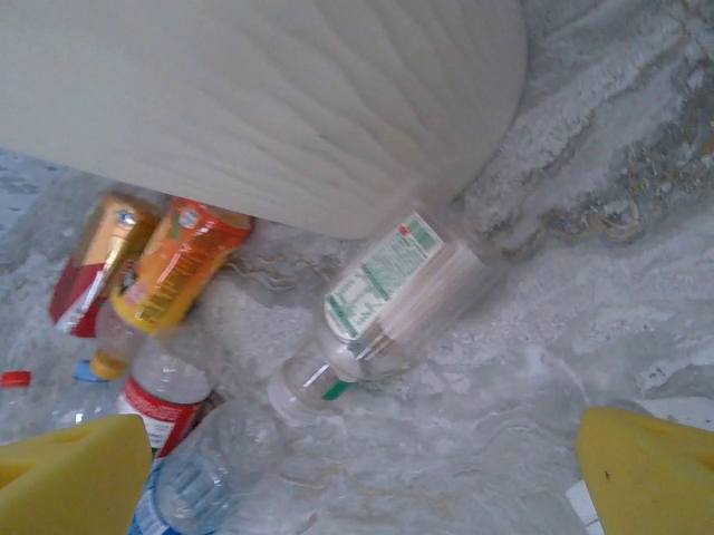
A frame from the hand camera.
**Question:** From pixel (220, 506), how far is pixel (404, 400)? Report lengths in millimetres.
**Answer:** 162 millimetres

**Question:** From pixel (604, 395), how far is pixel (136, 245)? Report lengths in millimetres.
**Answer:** 393 millimetres

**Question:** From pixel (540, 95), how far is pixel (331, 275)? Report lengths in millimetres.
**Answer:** 179 millimetres

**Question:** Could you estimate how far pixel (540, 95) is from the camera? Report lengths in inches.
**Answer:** 10.2 inches

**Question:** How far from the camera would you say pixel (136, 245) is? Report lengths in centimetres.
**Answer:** 40.9 centimetres

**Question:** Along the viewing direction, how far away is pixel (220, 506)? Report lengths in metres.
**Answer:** 0.313 metres

